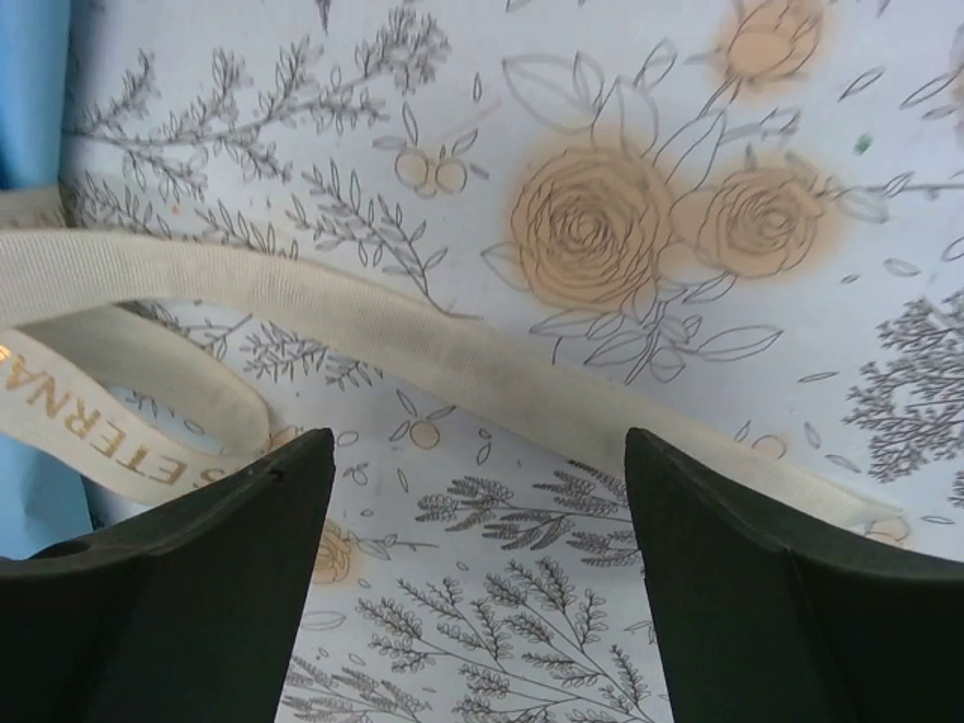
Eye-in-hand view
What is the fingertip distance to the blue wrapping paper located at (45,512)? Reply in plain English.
Approximately 14 cm.
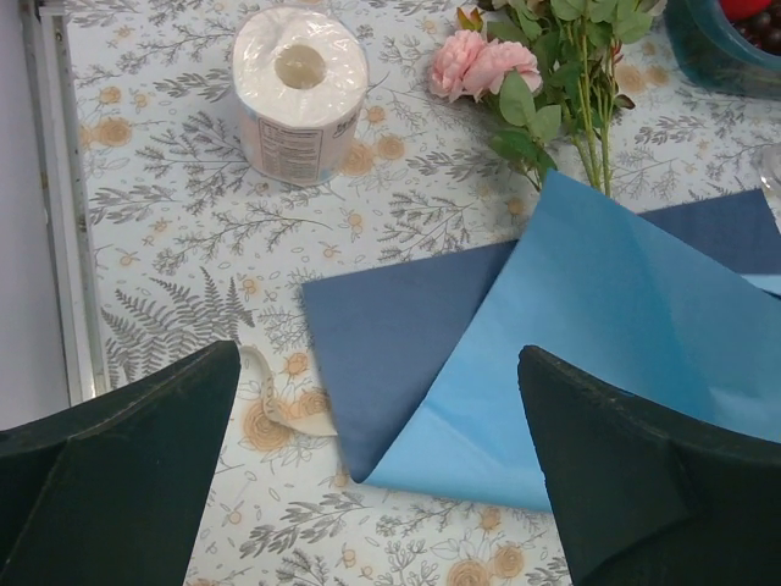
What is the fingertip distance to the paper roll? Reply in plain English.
Approximately 31 cm.
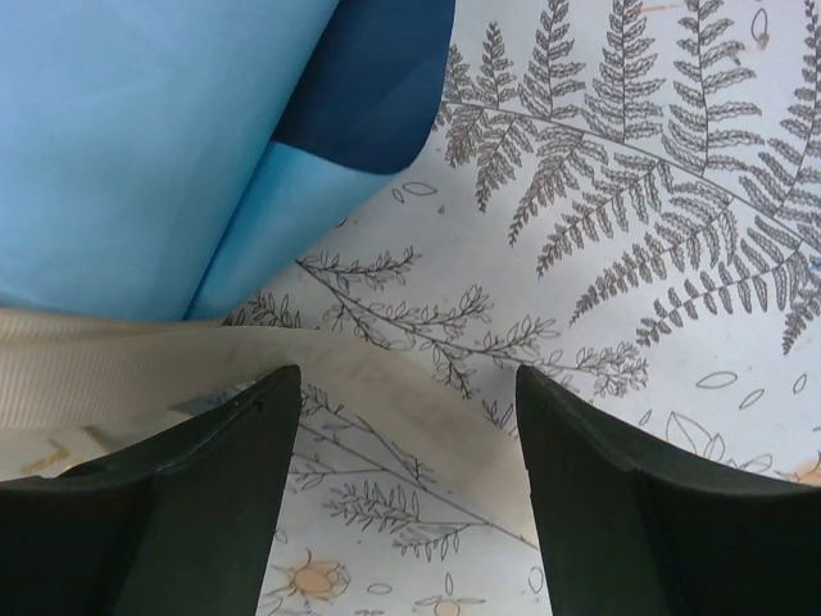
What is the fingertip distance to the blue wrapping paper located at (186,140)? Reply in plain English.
Approximately 9 cm.
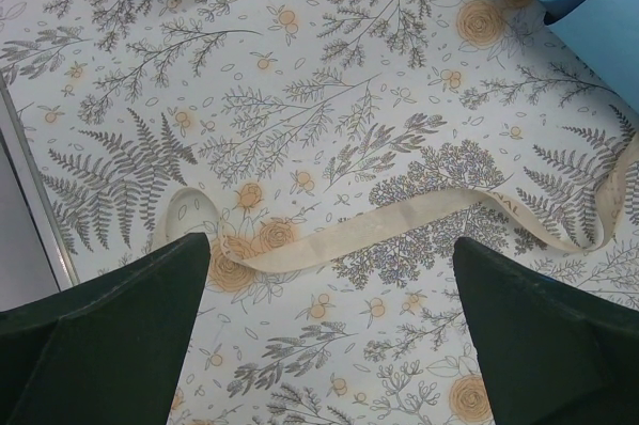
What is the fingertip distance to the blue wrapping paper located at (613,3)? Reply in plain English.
Approximately 26 cm.
